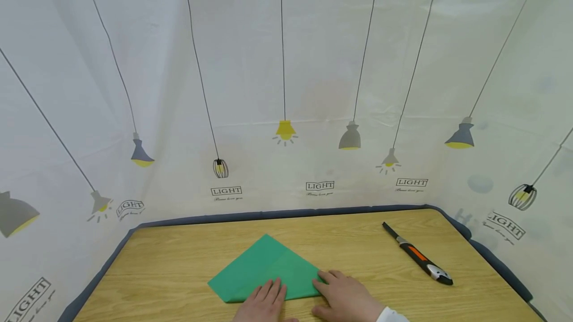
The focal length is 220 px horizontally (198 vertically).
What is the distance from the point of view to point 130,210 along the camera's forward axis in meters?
0.670

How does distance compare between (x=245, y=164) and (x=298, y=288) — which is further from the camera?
(x=245, y=164)

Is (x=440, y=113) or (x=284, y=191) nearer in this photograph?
(x=440, y=113)

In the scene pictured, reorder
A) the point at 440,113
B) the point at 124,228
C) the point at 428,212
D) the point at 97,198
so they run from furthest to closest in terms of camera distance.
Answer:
the point at 428,212, the point at 124,228, the point at 440,113, the point at 97,198

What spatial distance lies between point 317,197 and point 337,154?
0.585 feet

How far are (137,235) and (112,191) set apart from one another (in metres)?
0.188

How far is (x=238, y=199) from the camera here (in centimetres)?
71.7

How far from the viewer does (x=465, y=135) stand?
60.0 cm

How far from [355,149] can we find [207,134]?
416mm

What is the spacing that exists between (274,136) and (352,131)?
8.61 inches

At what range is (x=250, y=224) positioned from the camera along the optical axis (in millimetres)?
715

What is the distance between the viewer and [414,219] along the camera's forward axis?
0.716 meters

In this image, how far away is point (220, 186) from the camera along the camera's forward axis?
0.683 m

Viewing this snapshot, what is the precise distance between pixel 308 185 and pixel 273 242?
0.215m

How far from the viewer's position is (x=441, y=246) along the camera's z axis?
61.8 cm

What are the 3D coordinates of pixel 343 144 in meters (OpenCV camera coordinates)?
(0.166, -0.054, 0.643)

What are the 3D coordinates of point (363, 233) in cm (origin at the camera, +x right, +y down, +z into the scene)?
(23.4, 24.1, 67.3)

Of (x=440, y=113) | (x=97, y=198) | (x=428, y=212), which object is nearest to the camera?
(x=97, y=198)

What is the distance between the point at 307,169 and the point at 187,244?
43.0 centimetres

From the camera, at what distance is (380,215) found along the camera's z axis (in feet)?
2.492

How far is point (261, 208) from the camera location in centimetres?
74.8

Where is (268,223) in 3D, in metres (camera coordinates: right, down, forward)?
(-0.056, 0.221, 0.719)

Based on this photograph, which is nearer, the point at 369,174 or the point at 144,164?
the point at 144,164
